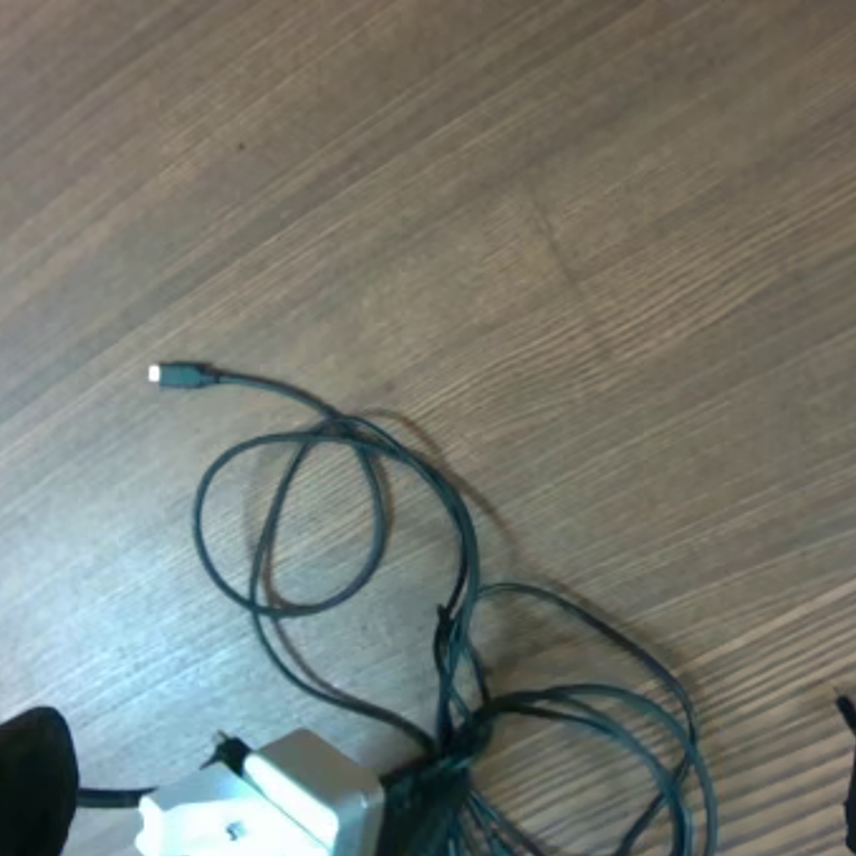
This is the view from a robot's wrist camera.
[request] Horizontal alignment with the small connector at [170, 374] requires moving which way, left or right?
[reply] The small connector at [170, 374]? left.
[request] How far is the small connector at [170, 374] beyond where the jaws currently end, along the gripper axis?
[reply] Looks like 31.8 centimeters.
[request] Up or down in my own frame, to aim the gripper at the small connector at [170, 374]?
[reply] It's down.
